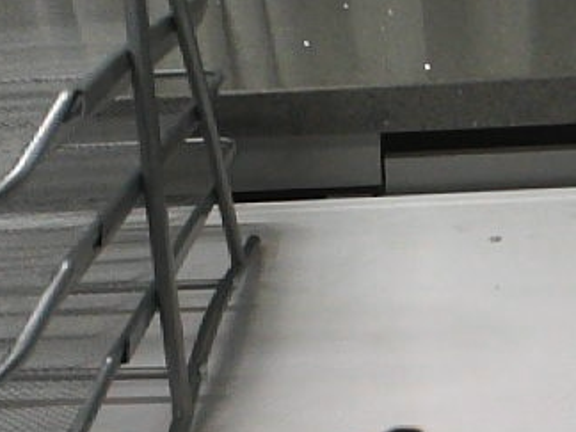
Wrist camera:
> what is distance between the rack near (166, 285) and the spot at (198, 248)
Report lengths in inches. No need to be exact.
Around 8 inches.
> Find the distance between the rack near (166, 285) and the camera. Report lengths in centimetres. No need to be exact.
Depth: 43 centimetres.
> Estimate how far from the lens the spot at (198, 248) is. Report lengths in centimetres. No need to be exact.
It's roughly 63 centimetres from the lens.
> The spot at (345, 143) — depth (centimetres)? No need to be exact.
It's roughly 69 centimetres from the lens.
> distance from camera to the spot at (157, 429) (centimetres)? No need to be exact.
45 centimetres or so.
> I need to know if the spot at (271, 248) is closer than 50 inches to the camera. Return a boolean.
true
